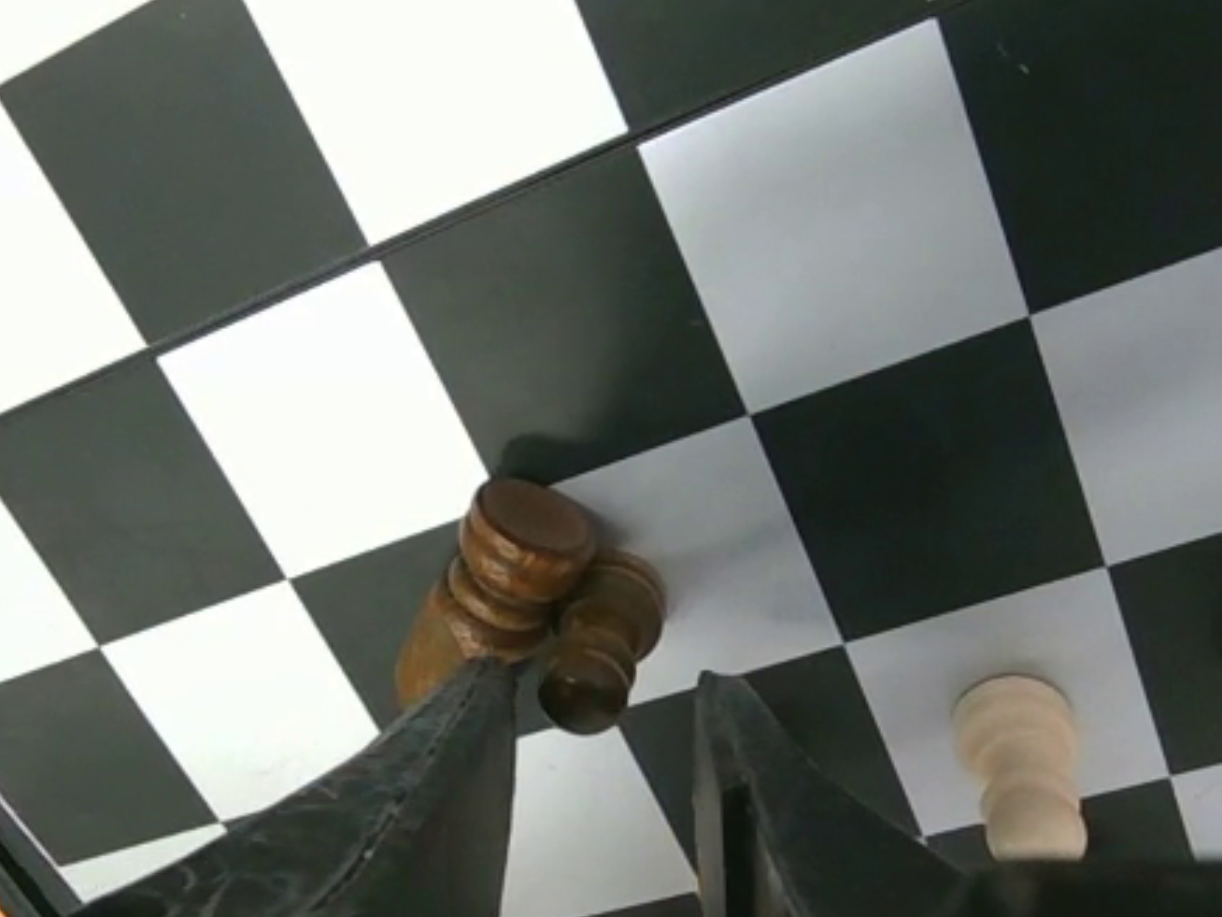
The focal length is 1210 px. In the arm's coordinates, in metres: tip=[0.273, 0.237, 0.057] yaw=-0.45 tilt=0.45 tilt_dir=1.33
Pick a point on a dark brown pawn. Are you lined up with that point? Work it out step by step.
Dark brown pawn: at (612, 615)
Going straight down, the gripper lands at: (598, 690)
Offset right in the image: about 0.000 m
Offset up in the image: about 0.005 m
Image right, in the arm's axes = (cos(yaw), sin(yaw)) = (cos(-0.45), sin(-0.45)) = (0.900, -0.435)
Image up, in the arm's axes = (-sin(yaw), cos(yaw)) = (0.435, 0.900)
Move = offset right * image right + offset up * image up = 0.000 * (0.900, -0.435) + 0.005 * (0.435, 0.900) = (0.002, 0.005) m
Target = tip + move = (0.273, 0.237) + (0.002, 0.005) = (0.275, 0.242) m
Length of the move = sqrt(0.002^2 + 0.005^2) = 0.005 m
Lined up (within 0.02 m)? 0.005 < 0.02, so yes
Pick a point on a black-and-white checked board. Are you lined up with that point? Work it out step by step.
Black-and-white checked board: at (1091, 265)
Going straight down, the gripper lands at: (598, 690)
Offset right in the image: about 0.056 m
Offset up in the image: about 0.049 m
Image right, in the arm's axes = (cos(yaw), sin(yaw)) = (cos(-0.45), sin(-0.45)) = (0.900, -0.435)
Image up, in the arm's axes = (-sin(yaw), cos(yaw)) = (0.435, 0.900)
Move = offset right * image right + offset up * image up = 0.056 * (0.900, -0.435) + 0.049 * (0.435, 0.900) = (0.072, 0.020) m
Target = tip + move = (0.273, 0.237) + (0.072, 0.020) = (0.345, 0.257) m
Length of the move = sqrt(0.072^2 + 0.020^2) = 0.075 m
Lined up (within 0.02 m)? 0.075 >= 0.02, so no
